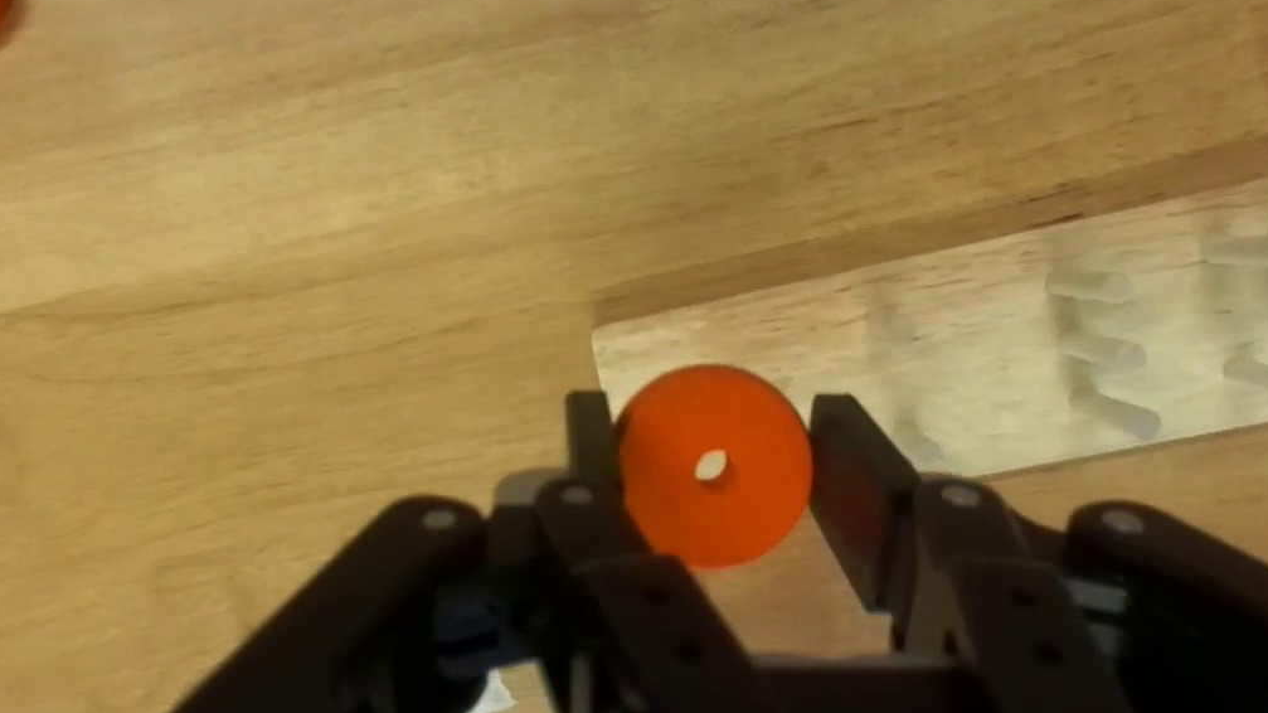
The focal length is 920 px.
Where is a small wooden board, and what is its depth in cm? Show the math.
Location: (972, 320)
Edge pixels: (966, 245), (1016, 470)
Apparent size = √((1016 − 966)² + (470 − 245)²) = 230 px
Physical size ≈ 5.4 cm
Distance from the camera = focal length × physical size / apparent size = 920 × 5.4 / 230 = 21.6 cm
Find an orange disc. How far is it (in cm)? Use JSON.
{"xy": [714, 520], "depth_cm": 16.3}
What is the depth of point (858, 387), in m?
0.218
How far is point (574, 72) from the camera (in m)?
0.230
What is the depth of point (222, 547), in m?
0.254
